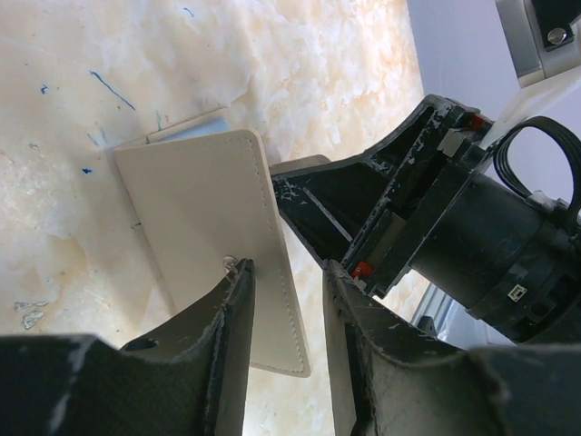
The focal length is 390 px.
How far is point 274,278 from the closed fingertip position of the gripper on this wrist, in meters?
0.009

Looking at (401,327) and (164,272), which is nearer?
(401,327)

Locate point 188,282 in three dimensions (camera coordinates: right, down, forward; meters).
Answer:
(-0.049, 0.031, 0.187)

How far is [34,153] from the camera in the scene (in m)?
0.15

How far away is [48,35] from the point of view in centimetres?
15.5

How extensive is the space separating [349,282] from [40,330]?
12.6 centimetres

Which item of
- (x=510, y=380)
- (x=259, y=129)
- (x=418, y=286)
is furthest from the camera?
(x=418, y=286)

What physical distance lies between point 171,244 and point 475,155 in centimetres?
13.5

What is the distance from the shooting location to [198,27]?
0.698ft

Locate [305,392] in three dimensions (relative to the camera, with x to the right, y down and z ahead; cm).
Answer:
(1.1, 13.2, 29.5)

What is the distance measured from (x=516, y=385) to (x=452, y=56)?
53.9cm

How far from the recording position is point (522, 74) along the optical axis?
156mm

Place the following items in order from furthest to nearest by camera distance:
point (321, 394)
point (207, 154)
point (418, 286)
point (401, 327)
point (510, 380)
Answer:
point (418, 286)
point (321, 394)
point (207, 154)
point (401, 327)
point (510, 380)

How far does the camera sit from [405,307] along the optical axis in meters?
0.44

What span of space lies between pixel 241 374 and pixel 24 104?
13.1cm

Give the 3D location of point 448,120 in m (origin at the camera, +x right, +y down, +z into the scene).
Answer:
(0.064, -0.040, 0.159)

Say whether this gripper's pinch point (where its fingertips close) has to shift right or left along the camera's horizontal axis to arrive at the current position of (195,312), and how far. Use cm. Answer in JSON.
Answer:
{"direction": "left", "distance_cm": 2.2}

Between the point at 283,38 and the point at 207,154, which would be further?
the point at 283,38

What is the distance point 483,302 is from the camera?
0.17m

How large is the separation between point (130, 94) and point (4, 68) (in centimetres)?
5.0

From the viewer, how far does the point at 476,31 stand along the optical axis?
461 mm

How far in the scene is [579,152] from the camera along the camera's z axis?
0.432 feet

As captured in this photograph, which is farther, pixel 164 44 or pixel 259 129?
pixel 259 129

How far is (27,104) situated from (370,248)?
15.7 cm

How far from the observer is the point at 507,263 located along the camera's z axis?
0.16 metres

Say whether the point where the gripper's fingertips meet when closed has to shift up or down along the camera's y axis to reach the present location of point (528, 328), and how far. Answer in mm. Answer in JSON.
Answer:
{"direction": "down", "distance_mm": 27}

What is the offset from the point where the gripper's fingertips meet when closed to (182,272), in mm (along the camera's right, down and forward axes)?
(-51, 6, 37)
